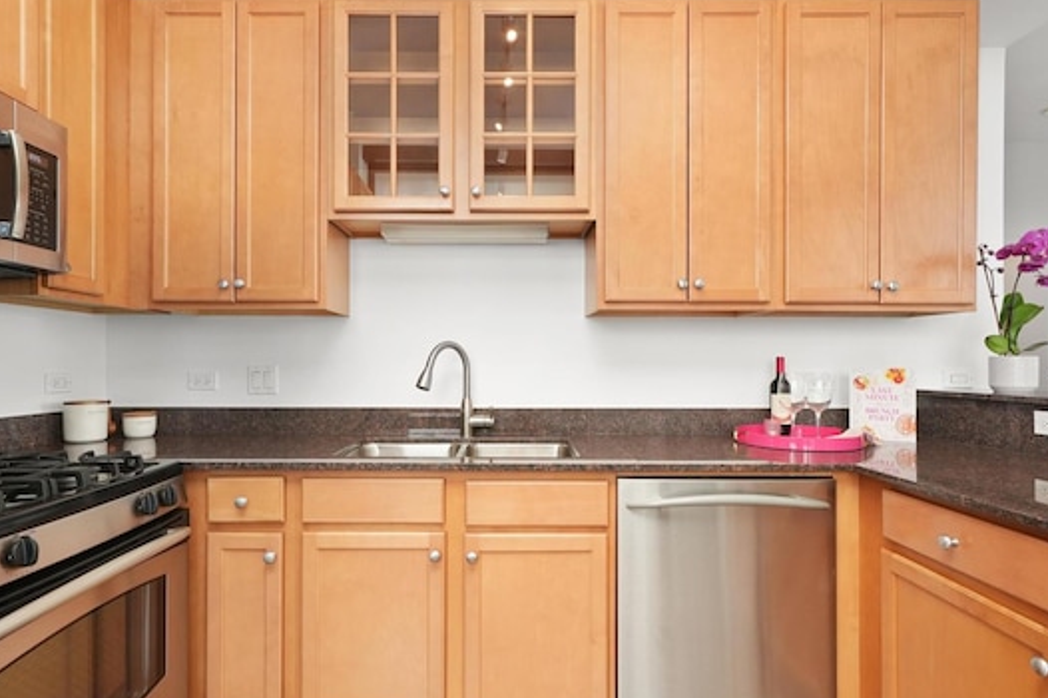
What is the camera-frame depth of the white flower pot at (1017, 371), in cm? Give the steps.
Opposite edges: (987, 374), (1040, 374)
True span across the line of sight ≈ 18.0 cm
Span in the image = 1040 - 987 = 53 px
Focal length ≈ 650 px
Distance = focal length · true span / span in the image = 650 · 18.0 / 53 = 220.8 cm
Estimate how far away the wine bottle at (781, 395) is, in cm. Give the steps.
Opposite edges: (783, 355), (778, 434)
True span across the line of sight ≈ 27.8 cm
Span in the image = √((783 - 778)² + (434 - 355)²) = 79 px
Distance = focal length · true span / span in the image = 650 · 27.8 / 79 = 228.7 cm
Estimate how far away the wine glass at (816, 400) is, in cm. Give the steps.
Opposite edges: (813, 372), (813, 436)
True span across the line of sight ≈ 21.7 cm
Span in the image = 436 - 372 = 64 px
Distance = focal length · true span / span in the image = 650 · 21.7 / 64 = 220.4 cm
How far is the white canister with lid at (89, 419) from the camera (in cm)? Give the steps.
Opposite edges: (61, 421), (110, 421)
True span across the line of sight ≈ 16.9 cm
Span in the image = 110 - 61 = 49 px
Distance = focal length · true span / span in the image = 650 · 16.9 / 49 = 224.2 cm
